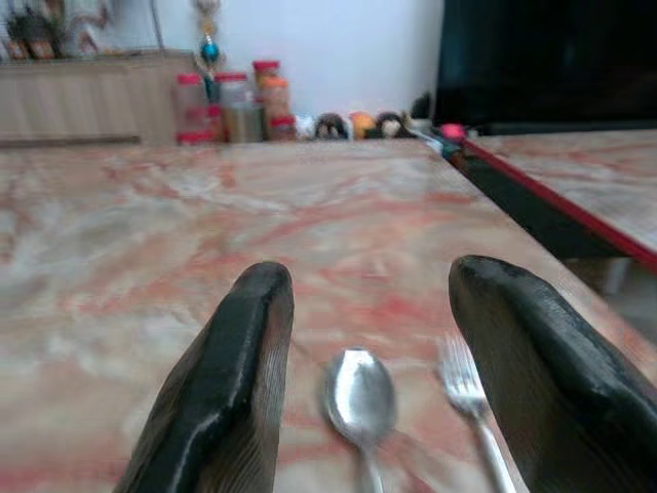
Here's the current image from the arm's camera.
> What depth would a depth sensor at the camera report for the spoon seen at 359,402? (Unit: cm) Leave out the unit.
23.9
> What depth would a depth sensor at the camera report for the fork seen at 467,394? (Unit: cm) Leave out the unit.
25.2
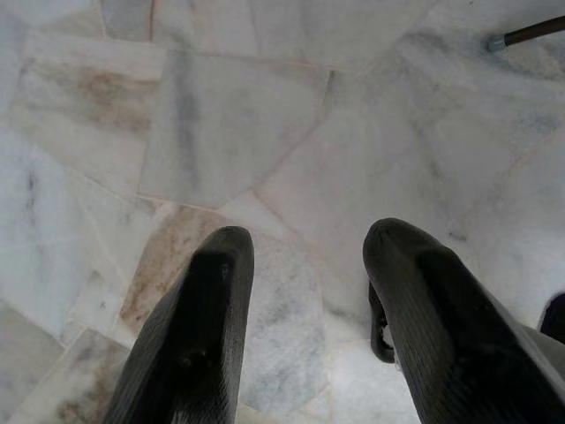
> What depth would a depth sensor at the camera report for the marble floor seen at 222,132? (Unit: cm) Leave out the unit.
74.5
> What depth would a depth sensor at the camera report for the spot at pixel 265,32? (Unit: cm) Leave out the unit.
74.8
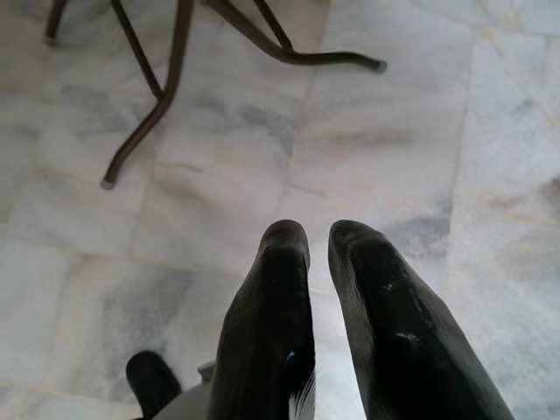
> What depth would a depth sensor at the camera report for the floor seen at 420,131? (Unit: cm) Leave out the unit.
74.6
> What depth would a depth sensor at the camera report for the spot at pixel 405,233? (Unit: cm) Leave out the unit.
69.1
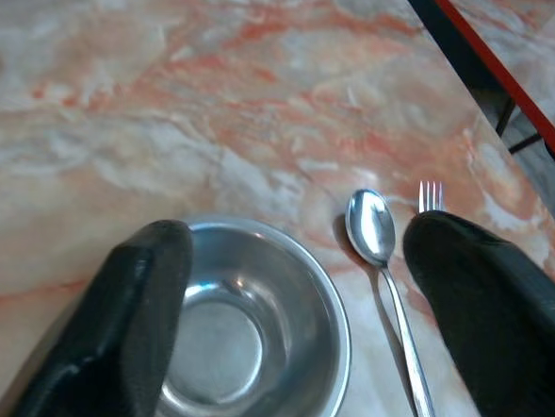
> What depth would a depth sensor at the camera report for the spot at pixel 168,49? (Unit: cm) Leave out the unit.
36.9
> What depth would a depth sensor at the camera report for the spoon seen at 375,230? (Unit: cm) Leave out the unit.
28.0
